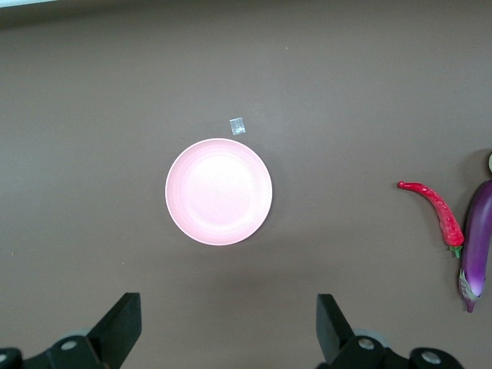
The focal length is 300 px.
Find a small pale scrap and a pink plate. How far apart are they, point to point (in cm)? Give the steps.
Small pale scrap: pixel (236, 123), depth ≈ 55.8 cm
Pink plate: pixel (219, 182), depth ≈ 55.6 cm
Offset in the image plane ≈ 11.5 cm
Depth offset = 55.8 - 55.6 = 0.2 cm
Distance = sqrt(offset in the image plane^2 + depth offset^2) = sqrt(11.5^2 + 0.2^2) = 11.5 cm
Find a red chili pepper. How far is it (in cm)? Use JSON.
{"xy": [453, 237], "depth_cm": 53.1}
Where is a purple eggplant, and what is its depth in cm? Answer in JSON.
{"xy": [479, 218], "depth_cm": 52.7}
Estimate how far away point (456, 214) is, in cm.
55.9
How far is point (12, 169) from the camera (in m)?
0.575
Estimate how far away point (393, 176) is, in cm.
55.7
